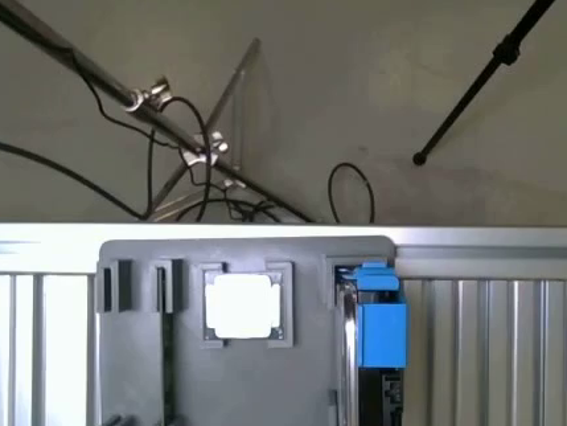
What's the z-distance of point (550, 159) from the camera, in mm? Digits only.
1185
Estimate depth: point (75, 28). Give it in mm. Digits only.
1305
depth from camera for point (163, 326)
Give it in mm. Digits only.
348
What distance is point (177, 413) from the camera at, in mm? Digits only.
363
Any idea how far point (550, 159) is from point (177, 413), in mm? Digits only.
1115
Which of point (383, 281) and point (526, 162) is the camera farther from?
point (526, 162)
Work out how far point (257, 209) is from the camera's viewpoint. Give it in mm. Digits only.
1157
